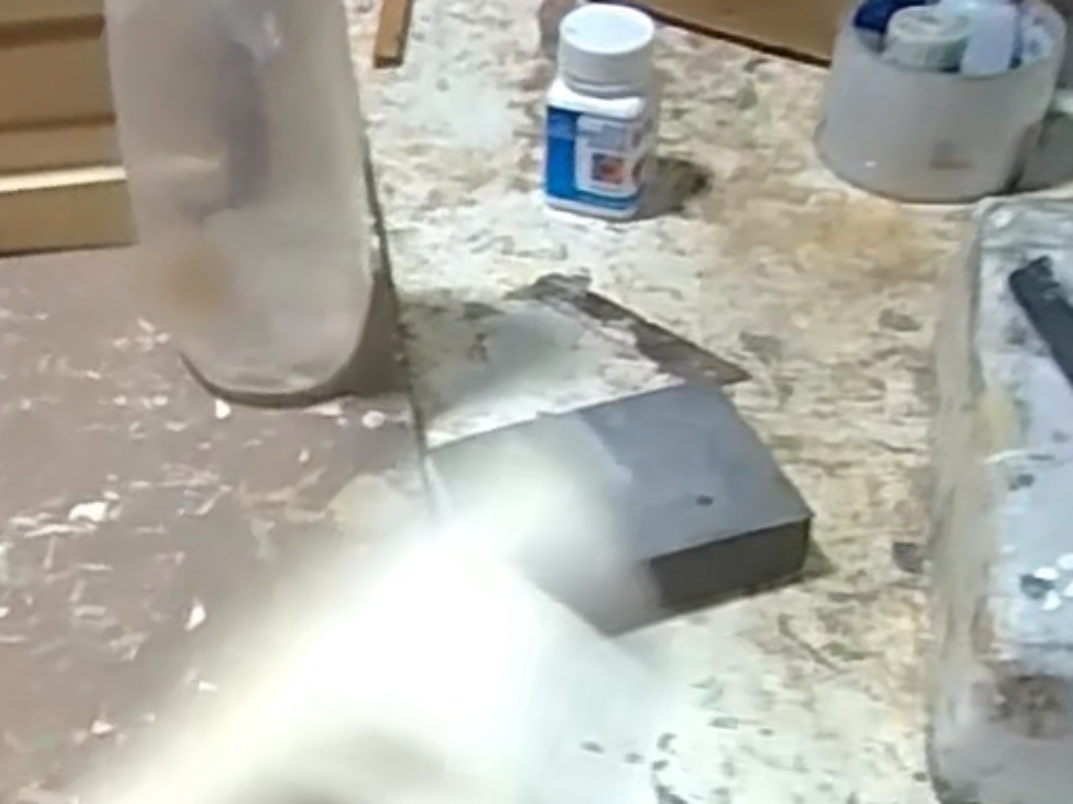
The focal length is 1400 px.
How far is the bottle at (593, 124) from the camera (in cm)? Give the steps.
Edge pixels: (608, 3), (593, 218)
Real size ≈ 8.5 cm
Size in pixels = √((608 - 593)² + (218 - 3)²) = 216 px
Depth = focal length · real size / size in pixels = 1400 · 8.5 / 216 = 55.1 cm
